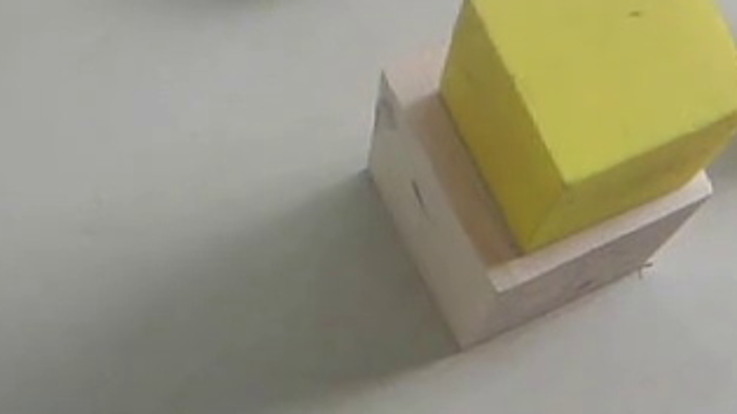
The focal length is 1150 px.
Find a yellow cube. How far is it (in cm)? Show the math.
Position in the image: (597, 76)
Edge pixels: (467, 141), (722, 14)
Span in the image = √((722 − 467)² + (141 − 14)²) = 285 px
Physical span ≈ 8.1 cm
Distance from the camera = focal length × physical span ÷ span in the image = 1150 × 8.1 ÷ 285 = 32.7 cm
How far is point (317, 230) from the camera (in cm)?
42.8
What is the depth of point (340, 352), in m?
0.418
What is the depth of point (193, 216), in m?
0.424
